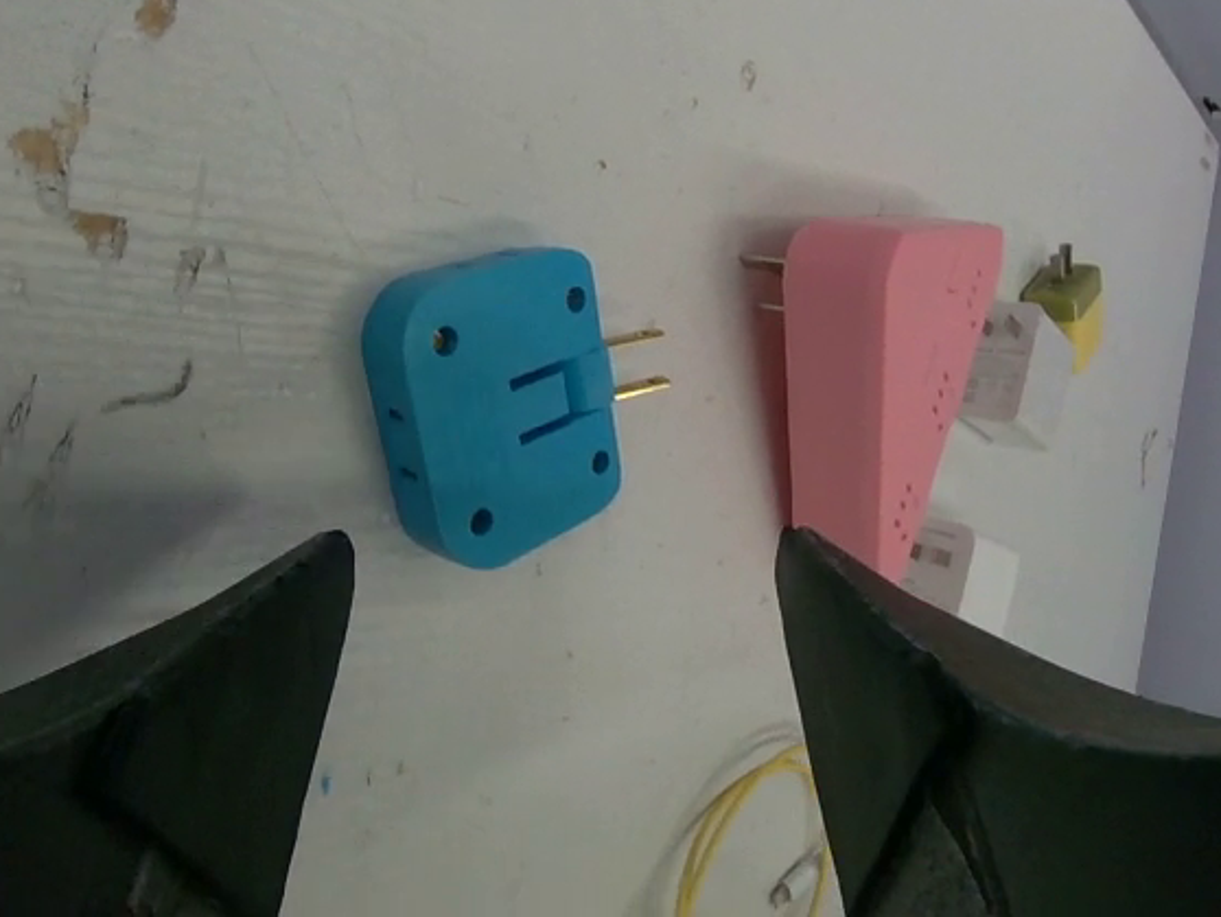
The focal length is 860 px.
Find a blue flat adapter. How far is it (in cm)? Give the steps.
Pixel: (495, 403)
Edge pixels: (491, 255), (552, 537)
Size in pixels = √((552 - 491)² + (537 - 255)²) = 289 px
True size ≈ 6.5 cm
Depth = focal length · true size / size in pixels = 860 · 6.5 / 289 = 19.3 cm
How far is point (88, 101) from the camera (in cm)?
13.4
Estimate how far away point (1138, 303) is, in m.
0.575
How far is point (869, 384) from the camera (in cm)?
24.0
